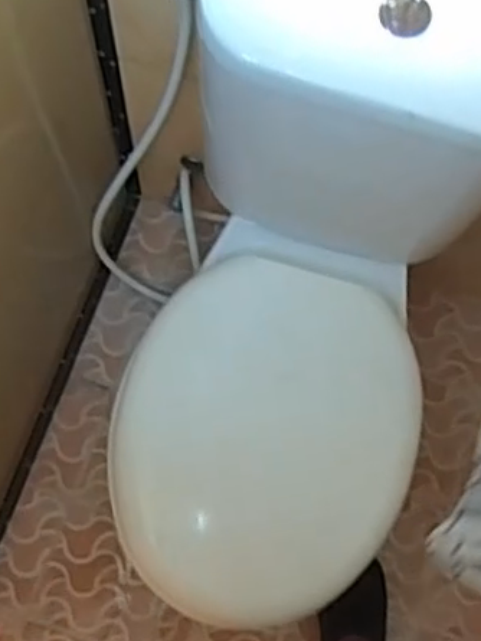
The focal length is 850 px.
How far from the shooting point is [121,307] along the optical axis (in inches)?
58.25

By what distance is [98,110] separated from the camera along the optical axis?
129.4 cm

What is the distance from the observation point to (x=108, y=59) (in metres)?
1.155

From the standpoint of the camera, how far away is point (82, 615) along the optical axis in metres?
1.338

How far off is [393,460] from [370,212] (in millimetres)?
298

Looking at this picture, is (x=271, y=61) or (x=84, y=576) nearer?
(x=271, y=61)

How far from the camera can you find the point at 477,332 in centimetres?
148.7

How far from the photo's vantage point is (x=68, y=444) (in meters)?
1.421

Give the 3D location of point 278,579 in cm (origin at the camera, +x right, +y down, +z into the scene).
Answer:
(4.4, 30.1, 96.8)

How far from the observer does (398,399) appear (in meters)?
1.007

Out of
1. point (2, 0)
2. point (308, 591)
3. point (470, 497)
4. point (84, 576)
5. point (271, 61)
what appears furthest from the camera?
point (84, 576)

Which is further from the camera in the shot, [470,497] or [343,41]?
[343,41]

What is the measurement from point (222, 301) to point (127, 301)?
0.510 m

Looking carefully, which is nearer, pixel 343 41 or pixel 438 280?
pixel 343 41

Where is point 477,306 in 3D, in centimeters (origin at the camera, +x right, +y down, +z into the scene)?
(40.6, -2.1, 147.8)

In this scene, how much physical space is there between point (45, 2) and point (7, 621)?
922mm

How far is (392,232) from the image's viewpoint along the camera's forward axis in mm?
1056

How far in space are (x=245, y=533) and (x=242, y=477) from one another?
0.065 metres

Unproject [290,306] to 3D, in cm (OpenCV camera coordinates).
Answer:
(5.8, -1.5, 100.5)

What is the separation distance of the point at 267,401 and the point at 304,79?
1.238 ft

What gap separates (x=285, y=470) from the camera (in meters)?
0.992

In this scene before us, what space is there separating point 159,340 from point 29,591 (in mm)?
600

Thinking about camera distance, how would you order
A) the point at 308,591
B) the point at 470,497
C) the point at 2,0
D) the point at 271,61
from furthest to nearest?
the point at 2,0 → the point at 308,591 → the point at 271,61 → the point at 470,497
